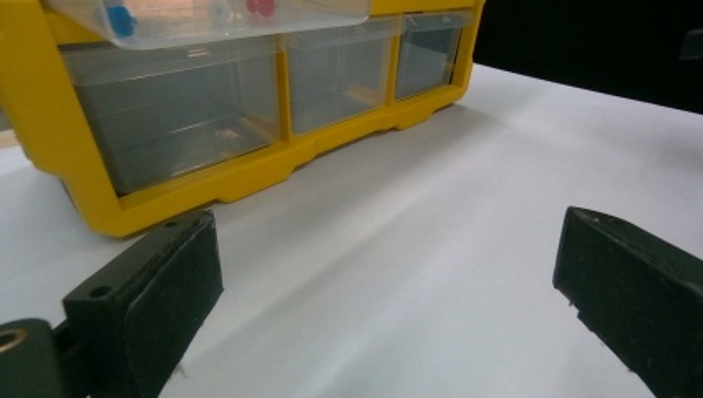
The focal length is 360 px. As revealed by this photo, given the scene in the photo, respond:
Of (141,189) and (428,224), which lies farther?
(428,224)

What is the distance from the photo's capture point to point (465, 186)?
281 millimetres

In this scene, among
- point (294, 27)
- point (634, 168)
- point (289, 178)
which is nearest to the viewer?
point (294, 27)

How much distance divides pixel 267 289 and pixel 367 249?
0.205 ft

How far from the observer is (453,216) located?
24.7 cm

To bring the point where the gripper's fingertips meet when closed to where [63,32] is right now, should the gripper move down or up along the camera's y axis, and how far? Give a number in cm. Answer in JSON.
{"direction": "up", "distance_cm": 7.6}

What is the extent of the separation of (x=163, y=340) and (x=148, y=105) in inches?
6.60

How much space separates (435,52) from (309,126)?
0.177 metres

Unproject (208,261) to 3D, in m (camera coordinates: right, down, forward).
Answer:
(-0.033, 0.015, 0.082)

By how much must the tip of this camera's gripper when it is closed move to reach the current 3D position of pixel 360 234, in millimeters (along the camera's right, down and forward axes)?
(-4, 16, 112)

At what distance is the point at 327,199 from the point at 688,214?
10.62 inches

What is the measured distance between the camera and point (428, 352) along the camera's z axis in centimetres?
16.1

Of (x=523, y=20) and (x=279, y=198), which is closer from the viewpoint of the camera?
(x=279, y=198)

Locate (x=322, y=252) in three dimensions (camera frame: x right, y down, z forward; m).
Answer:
(-0.016, 0.032, 0.208)

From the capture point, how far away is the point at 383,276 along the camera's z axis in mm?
197

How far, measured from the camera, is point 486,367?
157 millimetres

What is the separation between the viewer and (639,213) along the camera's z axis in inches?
10.47

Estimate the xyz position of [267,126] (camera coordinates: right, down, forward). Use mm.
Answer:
(-59, -51, 257)

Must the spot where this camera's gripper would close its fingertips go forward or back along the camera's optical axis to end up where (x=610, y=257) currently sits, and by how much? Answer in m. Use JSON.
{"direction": "back", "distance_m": 0.037}

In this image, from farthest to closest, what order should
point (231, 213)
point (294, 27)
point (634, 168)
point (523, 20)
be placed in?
point (523, 20)
point (634, 168)
point (231, 213)
point (294, 27)

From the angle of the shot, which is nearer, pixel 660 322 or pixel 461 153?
pixel 660 322

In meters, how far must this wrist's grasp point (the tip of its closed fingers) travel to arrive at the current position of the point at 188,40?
0.090

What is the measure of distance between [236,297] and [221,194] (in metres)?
0.082

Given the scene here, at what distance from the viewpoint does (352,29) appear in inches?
10.30

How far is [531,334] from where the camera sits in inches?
6.78

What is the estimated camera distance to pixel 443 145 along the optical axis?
1.108ft

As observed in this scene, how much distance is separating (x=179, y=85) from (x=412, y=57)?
0.741ft
